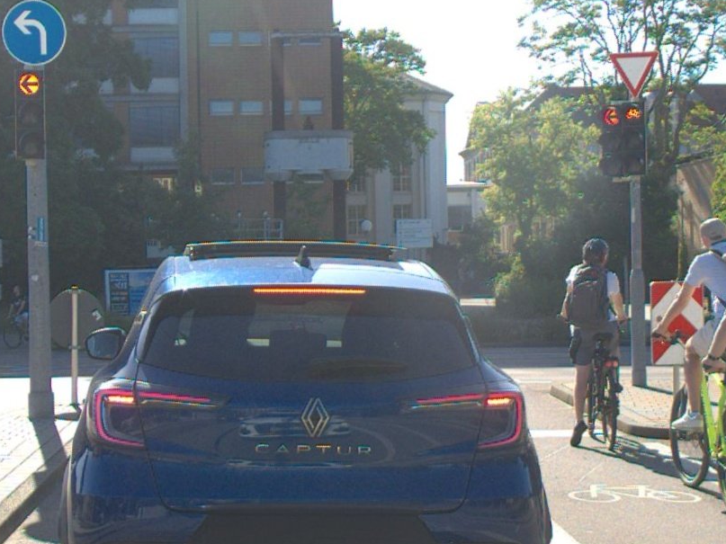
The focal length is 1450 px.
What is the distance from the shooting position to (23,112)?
6122cm

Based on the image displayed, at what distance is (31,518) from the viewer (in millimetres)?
8750

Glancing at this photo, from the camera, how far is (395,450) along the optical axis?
4.87m

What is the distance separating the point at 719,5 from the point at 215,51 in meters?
27.1

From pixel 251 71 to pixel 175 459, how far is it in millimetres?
75490

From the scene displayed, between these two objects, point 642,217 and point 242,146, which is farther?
point 242,146

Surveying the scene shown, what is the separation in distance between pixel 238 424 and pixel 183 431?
0.63ft

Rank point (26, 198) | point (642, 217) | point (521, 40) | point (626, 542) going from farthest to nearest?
point (521, 40)
point (26, 198)
point (642, 217)
point (626, 542)

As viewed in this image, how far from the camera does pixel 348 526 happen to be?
4898 millimetres

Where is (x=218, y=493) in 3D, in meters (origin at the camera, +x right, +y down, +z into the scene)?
(-0.48, 0.70, 4.80)

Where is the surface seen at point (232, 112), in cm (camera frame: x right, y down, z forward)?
(-716, -831, 7938)

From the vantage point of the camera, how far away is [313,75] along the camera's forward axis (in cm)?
7966

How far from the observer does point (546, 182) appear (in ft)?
251

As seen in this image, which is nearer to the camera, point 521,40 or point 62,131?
point 62,131

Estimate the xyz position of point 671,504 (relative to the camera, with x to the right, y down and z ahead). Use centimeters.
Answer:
(201, 145, 958)

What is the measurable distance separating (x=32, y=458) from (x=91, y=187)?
53.7 metres

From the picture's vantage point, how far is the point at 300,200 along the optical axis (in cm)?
6859

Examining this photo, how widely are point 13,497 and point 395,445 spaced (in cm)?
467

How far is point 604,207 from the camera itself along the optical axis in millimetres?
39662

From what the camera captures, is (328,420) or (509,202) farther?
(509,202)

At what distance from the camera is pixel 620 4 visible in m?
67.4

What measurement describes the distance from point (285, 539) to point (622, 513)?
484 centimetres

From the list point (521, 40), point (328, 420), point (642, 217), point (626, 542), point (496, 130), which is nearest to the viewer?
point (328, 420)
